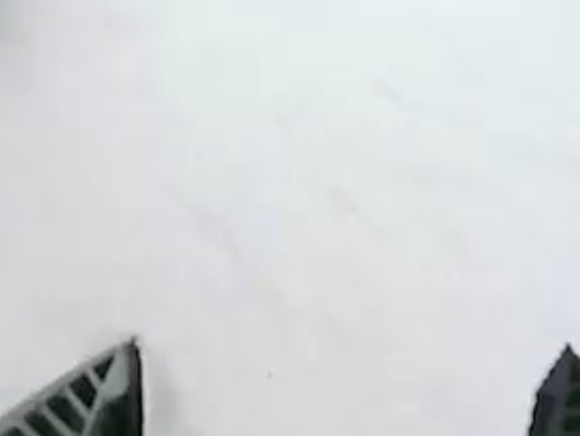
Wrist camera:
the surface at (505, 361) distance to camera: 31.1cm.
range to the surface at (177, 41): 40.6cm.
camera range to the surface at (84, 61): 40.3cm.
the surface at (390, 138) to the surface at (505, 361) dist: 10.1cm.
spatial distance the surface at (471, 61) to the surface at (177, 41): 12.6cm.
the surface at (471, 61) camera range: 39.2cm.
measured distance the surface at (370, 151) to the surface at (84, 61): 13.6cm.
